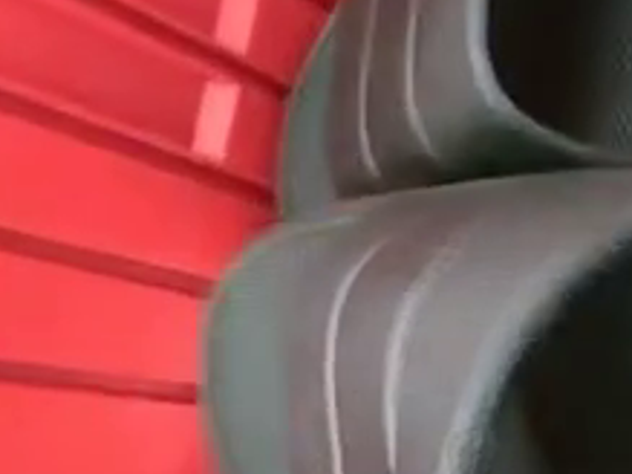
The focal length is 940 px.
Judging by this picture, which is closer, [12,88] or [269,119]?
[12,88]

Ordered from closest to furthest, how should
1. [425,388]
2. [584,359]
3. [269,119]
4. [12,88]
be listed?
[425,388], [584,359], [12,88], [269,119]

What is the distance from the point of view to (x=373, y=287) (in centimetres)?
12.7

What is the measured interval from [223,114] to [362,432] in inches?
6.29

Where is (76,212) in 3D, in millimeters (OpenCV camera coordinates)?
(-58, -5, 233)

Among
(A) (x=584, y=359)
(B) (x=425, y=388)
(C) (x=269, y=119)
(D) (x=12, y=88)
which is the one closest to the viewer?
(B) (x=425, y=388)

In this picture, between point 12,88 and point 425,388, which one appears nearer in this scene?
point 425,388

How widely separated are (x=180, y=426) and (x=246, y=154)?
0.256ft

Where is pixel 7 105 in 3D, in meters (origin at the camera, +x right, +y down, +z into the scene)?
(-0.070, -0.029, 0.220)

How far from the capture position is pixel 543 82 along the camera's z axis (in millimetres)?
213

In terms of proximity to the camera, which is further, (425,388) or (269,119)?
(269,119)

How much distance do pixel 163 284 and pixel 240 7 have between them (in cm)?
7.8

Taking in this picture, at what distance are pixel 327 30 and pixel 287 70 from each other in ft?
0.052

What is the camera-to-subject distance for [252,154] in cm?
26.9

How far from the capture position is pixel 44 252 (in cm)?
22.7

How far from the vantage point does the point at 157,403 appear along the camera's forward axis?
25.1 cm

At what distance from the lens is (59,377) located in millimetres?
231

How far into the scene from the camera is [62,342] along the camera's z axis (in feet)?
0.758

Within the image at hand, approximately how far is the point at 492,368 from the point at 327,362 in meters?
0.048

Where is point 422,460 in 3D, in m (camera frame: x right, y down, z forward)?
(0.011, 0.023, 0.094)

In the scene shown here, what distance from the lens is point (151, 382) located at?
0.250 m

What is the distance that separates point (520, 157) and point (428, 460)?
0.265ft

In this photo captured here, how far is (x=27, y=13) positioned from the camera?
22.2cm
